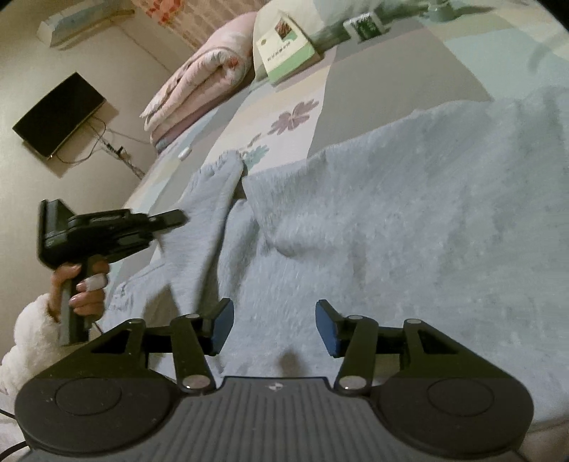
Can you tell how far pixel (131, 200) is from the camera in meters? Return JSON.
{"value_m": 1.133}
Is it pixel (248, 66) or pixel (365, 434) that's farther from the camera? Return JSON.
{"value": "pixel (248, 66)"}
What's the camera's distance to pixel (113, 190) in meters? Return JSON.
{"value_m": 1.692}
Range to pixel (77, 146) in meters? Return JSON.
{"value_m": 1.462}
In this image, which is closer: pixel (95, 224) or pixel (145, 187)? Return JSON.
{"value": "pixel (95, 224)"}
